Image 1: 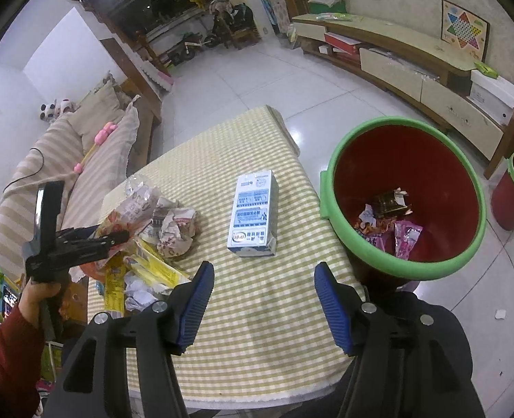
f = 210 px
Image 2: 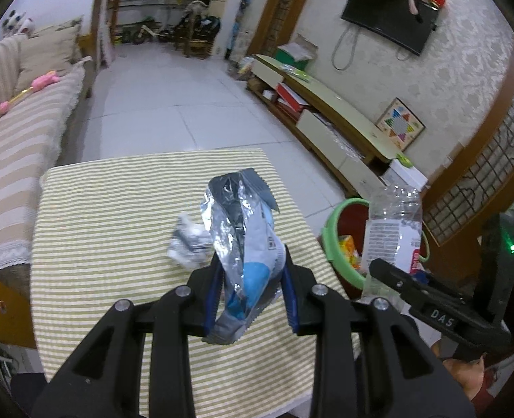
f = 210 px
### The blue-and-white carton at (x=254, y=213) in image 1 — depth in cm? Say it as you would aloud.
twenty-six centimetres

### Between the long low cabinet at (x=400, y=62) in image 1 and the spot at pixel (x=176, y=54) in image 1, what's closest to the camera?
the long low cabinet at (x=400, y=62) in image 1

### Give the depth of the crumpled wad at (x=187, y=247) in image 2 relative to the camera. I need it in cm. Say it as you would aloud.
twenty-seven centimetres

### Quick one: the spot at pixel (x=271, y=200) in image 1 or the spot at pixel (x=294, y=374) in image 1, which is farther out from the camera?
the spot at pixel (x=271, y=200) in image 1

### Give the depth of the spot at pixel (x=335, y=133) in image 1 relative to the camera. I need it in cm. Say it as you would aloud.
ninety-three centimetres

